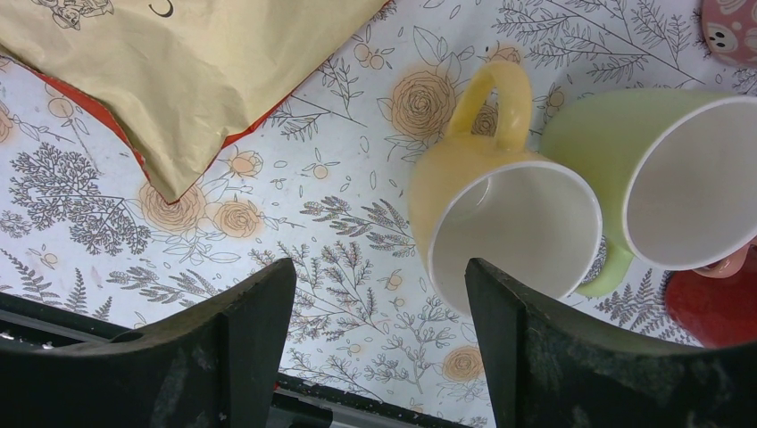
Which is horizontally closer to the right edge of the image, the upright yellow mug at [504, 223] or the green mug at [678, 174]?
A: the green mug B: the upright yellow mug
A
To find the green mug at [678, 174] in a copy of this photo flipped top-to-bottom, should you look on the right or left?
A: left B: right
B
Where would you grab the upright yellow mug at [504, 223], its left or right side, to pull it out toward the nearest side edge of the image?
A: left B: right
B
